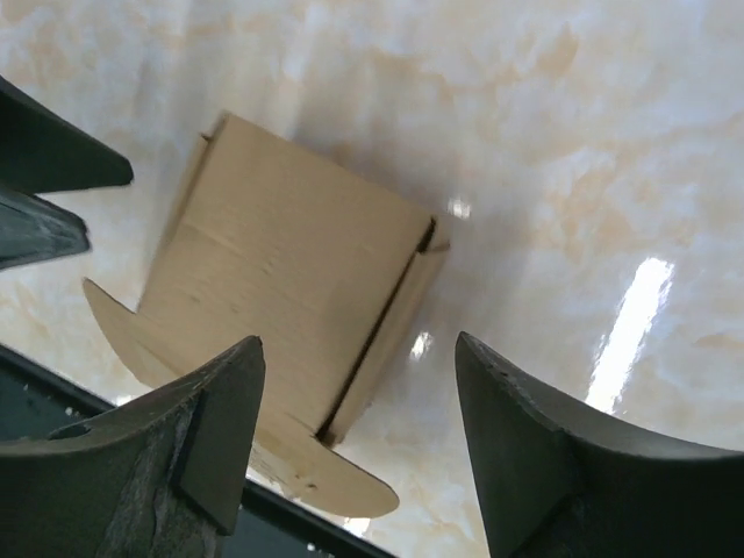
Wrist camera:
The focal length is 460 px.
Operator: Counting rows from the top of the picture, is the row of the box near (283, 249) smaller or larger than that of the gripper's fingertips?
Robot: smaller
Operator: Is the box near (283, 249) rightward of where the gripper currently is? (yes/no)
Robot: no
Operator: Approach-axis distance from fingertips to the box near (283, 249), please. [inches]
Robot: 2.1
